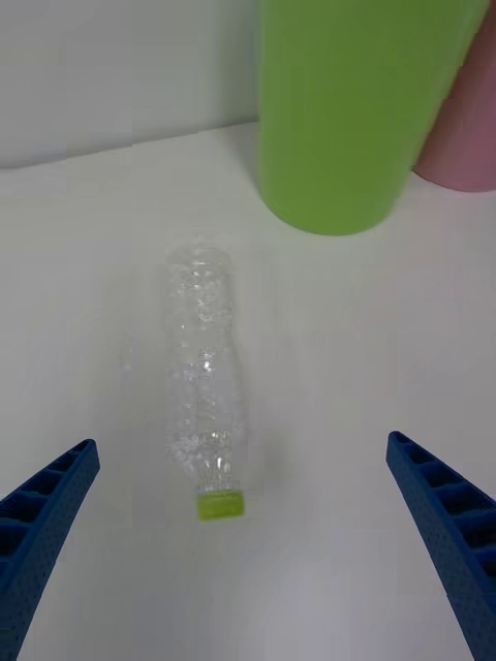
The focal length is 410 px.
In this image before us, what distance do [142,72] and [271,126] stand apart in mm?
165

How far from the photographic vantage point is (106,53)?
37.4cm

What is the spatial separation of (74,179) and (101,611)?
1.333 feet

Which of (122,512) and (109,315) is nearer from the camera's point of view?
(122,512)

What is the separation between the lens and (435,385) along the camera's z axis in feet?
1.054

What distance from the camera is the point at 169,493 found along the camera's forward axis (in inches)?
11.13

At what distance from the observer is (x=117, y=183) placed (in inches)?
17.37

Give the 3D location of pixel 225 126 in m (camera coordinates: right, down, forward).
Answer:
(-0.024, -0.242, 0.474)

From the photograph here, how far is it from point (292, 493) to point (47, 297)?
276 mm

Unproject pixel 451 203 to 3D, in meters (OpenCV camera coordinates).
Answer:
(0.215, -0.135, 0.423)

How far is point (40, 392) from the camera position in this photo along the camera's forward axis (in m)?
0.326

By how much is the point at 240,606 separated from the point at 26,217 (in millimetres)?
405

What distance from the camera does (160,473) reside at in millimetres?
290

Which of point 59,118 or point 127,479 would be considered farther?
point 59,118

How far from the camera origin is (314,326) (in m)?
0.352

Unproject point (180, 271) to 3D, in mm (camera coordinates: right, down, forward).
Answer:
(-63, -59, 386)

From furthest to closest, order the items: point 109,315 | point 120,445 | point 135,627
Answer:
point 109,315
point 120,445
point 135,627

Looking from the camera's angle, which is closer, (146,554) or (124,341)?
(146,554)

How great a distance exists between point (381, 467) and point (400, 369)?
83 millimetres

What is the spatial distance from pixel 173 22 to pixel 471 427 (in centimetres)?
43.0

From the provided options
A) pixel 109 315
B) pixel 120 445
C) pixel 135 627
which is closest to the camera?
pixel 135 627

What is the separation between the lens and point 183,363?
337mm

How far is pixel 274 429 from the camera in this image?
1.002 feet
